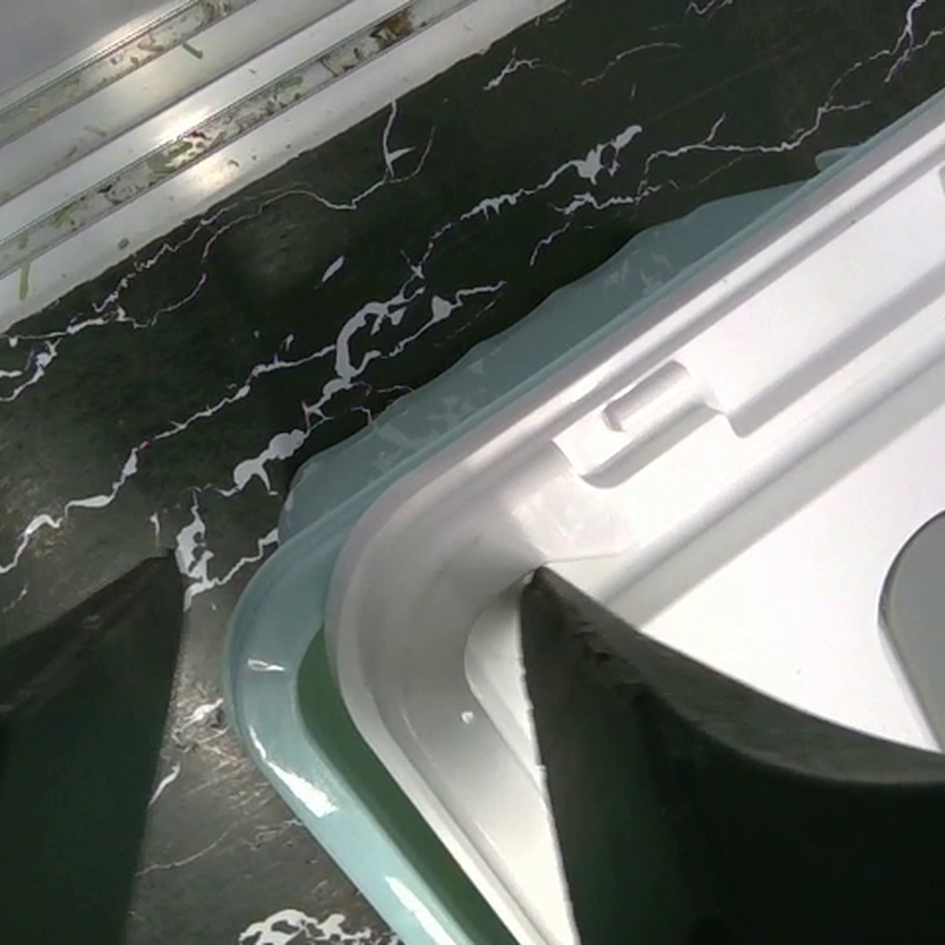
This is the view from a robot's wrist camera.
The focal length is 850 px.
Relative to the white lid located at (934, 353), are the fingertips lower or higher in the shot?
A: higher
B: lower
B
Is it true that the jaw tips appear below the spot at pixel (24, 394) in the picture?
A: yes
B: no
A
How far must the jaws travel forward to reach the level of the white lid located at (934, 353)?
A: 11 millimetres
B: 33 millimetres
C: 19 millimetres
B
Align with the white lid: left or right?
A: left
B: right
B
